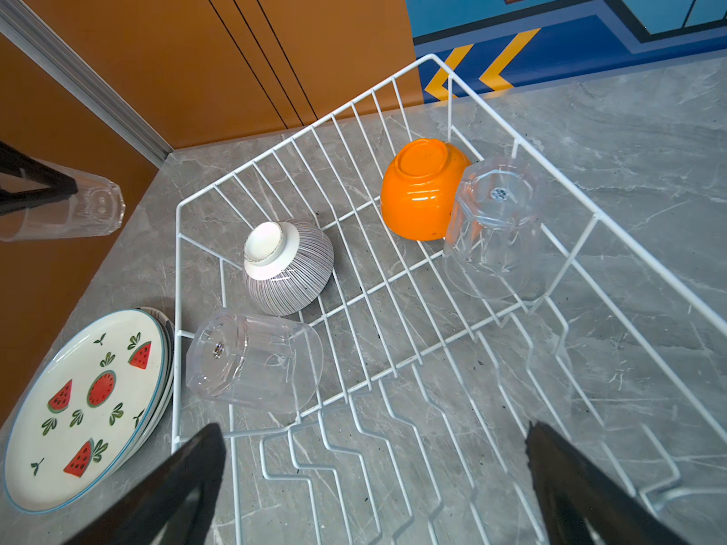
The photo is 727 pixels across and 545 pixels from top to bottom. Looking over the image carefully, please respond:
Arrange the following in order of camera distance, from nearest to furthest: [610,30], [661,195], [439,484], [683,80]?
[439,484], [661,195], [683,80], [610,30]

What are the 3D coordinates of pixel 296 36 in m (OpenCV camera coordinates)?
(-0.100, -0.334, 0.457)

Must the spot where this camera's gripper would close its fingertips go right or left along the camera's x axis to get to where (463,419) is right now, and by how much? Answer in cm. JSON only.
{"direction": "right", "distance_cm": 8.4}

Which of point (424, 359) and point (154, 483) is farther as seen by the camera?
point (424, 359)

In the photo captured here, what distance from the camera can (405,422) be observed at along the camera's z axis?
0.913ft

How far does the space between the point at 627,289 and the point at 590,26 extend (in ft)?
1.073

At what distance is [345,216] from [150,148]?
1.891 feet

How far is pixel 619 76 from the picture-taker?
36.8 centimetres

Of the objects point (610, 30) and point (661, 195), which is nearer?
point (661, 195)

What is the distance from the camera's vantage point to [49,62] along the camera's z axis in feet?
1.790

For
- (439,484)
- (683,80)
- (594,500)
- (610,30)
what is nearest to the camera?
(594,500)

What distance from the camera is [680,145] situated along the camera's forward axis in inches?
11.93

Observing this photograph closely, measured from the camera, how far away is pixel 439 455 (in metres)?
0.261

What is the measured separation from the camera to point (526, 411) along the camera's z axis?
0.827 feet

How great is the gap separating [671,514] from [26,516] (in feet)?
2.114

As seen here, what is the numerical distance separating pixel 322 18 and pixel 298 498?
54.9 cm

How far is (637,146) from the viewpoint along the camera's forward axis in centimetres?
31.9

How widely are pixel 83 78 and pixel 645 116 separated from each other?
89.4 centimetres

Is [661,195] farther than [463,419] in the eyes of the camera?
Yes

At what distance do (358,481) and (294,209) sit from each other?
1.111ft

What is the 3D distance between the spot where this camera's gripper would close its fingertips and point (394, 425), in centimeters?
20.8

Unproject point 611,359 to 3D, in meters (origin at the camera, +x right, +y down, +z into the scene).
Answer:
(0.205, 0.068, 0.247)

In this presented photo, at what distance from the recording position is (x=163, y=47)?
51.6 cm

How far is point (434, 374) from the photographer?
0.290 meters

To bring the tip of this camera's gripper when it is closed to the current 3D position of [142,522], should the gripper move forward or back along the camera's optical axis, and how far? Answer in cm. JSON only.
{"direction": "back", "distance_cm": 2.9}

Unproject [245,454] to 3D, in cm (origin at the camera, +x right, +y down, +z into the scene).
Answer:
(-12.0, 17.4, 32.3)

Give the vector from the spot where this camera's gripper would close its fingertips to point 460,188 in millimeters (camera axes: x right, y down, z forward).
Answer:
(74, -110, 140)
